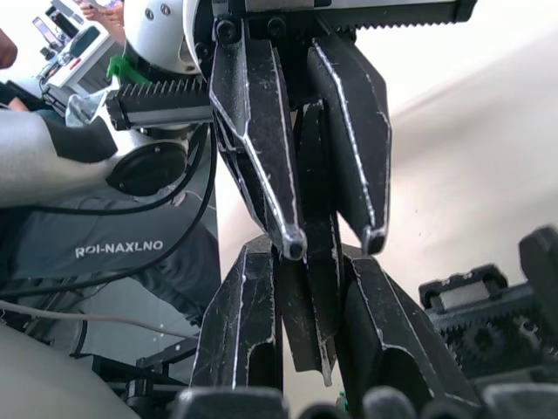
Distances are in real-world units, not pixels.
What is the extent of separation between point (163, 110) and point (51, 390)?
168mm

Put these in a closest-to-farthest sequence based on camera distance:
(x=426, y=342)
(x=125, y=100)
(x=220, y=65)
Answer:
(x=426, y=342) < (x=220, y=65) < (x=125, y=100)

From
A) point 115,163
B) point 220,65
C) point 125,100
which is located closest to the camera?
point 220,65

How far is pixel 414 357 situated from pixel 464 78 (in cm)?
30.9

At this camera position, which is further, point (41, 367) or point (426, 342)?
point (41, 367)

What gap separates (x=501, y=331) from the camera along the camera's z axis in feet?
0.443

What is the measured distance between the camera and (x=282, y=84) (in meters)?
0.076

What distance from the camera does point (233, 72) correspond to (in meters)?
0.084

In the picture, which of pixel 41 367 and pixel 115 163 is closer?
pixel 41 367

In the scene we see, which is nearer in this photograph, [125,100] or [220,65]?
[220,65]

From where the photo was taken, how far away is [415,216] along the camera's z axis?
0.253m

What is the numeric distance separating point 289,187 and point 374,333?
3.0 centimetres

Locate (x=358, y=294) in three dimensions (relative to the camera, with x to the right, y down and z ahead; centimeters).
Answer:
(1.5, 1.7, 6.9)

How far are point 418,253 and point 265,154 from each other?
0.661ft

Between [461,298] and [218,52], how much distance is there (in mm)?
133

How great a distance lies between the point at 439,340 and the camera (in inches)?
2.42

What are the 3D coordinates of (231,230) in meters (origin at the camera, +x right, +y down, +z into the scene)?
(-0.052, 0.022, 0.354)

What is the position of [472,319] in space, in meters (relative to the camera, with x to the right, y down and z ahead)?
(0.078, 0.045, 0.141)

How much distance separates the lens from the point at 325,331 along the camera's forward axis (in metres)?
0.078

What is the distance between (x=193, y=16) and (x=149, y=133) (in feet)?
0.513

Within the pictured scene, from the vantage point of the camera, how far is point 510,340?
5.21 inches

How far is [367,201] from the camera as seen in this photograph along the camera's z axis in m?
0.060

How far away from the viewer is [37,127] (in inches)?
9.03
